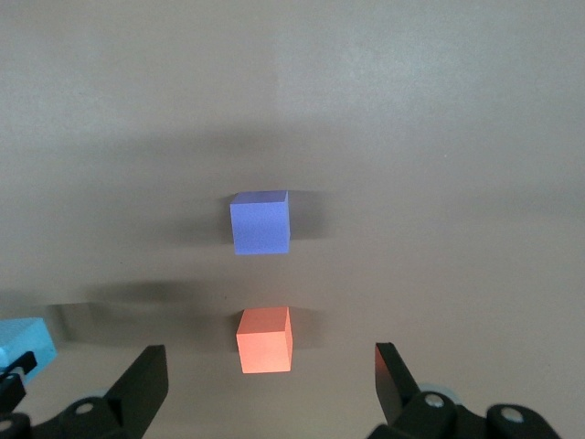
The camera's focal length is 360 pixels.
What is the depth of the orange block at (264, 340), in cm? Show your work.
True span ≈ 8.1 cm
Edge pixels: (262, 308), (266, 372)
Span in pixels = sqrt((266 - 262)^2 + (372 - 308)^2) = 64 px
Depth = focal length * true span / span in pixels = 360 * 8.1 / 64 = 45.6 cm
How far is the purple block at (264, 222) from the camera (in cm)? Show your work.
True span ≈ 6.4 cm
Edge pixels: (231, 224), (289, 221)
Span in pixels = sqrt((289 - 231)^2 + (224 - 221)^2) = 58 px
Depth = focal length * true span / span in pixels = 360 * 6.4 / 58 = 39.7 cm
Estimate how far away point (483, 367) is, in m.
0.506
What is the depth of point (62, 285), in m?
0.496
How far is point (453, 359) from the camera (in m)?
0.504
